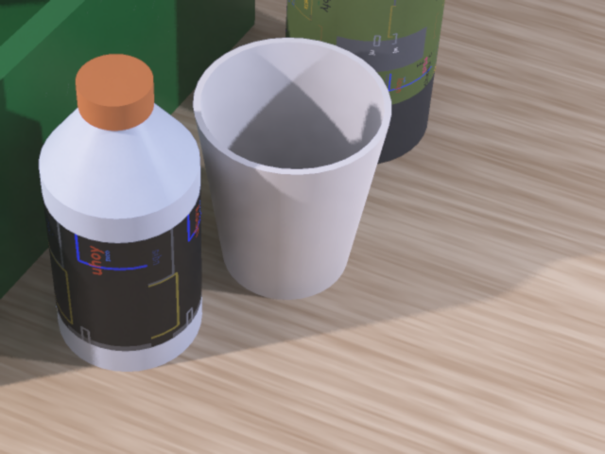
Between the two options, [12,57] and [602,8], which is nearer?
[12,57]

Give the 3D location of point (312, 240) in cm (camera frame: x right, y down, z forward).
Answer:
(0.4, 0.6, 67.5)

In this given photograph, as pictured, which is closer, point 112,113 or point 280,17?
point 112,113

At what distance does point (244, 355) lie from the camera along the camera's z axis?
2.262 ft

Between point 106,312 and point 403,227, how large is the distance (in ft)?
0.547

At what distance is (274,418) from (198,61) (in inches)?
8.54

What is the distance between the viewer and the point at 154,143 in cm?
60.6

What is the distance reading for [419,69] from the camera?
0.739m

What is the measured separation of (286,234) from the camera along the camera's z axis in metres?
0.668

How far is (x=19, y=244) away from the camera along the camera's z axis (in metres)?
0.700

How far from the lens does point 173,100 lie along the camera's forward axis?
2.584 feet

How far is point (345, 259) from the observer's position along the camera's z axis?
714 millimetres

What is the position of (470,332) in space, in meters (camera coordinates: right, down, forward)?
(0.077, 0.048, 0.703)

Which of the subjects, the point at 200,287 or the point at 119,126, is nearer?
the point at 119,126

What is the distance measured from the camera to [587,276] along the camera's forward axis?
2.392ft

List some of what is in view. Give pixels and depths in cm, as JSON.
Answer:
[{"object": "cup", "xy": [289, 129], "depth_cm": 71.8}]

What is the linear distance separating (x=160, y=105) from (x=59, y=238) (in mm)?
162

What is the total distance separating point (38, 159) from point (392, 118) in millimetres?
178
